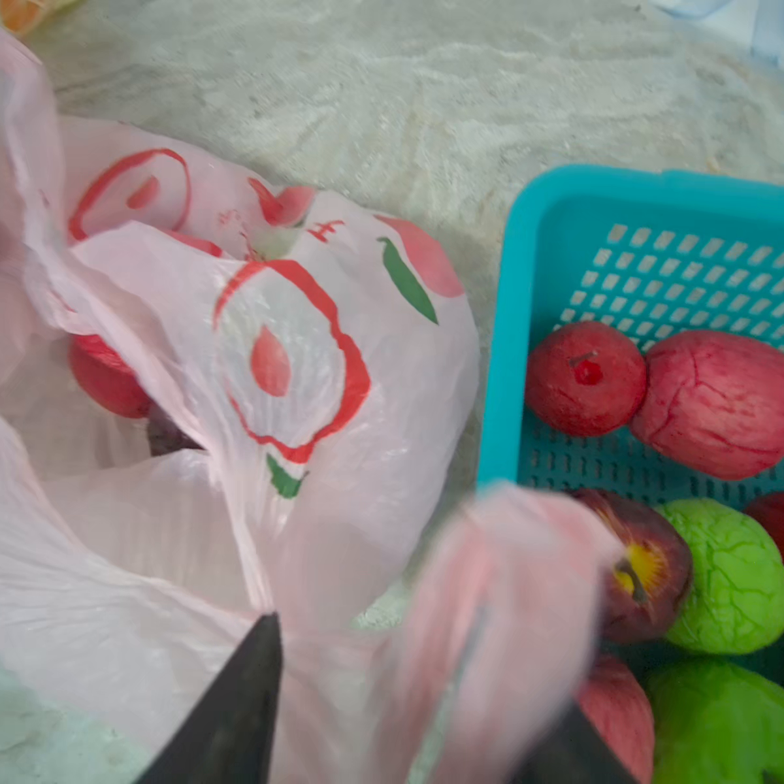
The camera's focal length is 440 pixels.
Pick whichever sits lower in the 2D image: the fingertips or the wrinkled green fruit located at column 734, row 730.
the wrinkled green fruit located at column 734, row 730

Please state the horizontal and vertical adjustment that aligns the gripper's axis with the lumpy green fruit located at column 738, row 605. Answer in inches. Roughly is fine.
6 inches right, 3 inches down

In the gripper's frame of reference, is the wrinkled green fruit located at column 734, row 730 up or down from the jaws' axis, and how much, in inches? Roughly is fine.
4 inches down

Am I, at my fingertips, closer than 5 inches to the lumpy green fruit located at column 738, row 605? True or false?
false

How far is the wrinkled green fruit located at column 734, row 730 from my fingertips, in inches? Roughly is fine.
7 inches

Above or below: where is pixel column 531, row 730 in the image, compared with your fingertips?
below

